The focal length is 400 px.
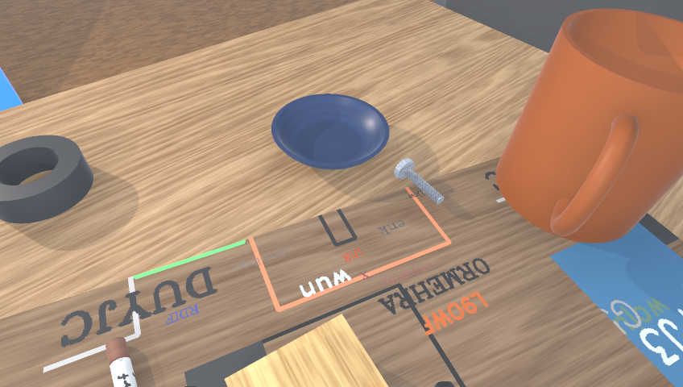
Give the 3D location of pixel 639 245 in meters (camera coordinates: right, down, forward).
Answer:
(0.175, 0.031, 0.233)

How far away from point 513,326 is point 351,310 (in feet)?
0.26

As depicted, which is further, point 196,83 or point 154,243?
point 196,83

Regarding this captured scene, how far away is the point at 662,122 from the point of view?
0.17 m

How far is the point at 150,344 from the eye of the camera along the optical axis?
7.06 inches

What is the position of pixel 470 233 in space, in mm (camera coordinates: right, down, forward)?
(76, 23, 233)

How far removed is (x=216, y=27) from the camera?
2236 mm

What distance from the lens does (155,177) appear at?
25.2cm

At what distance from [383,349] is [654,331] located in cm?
13.6

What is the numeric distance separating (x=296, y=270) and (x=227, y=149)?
110 millimetres

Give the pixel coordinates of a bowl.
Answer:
(330, 131)

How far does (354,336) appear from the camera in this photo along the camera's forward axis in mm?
155

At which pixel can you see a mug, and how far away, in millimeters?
[585, 122], 189 millimeters

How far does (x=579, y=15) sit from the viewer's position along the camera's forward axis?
0.21 meters

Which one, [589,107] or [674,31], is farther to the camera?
[674,31]

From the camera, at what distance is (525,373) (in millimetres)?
179

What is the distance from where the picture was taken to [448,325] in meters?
0.19

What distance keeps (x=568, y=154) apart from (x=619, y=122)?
35 millimetres

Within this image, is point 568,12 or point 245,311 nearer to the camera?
point 245,311

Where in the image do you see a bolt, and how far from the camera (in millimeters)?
(407, 172), 252 millimeters
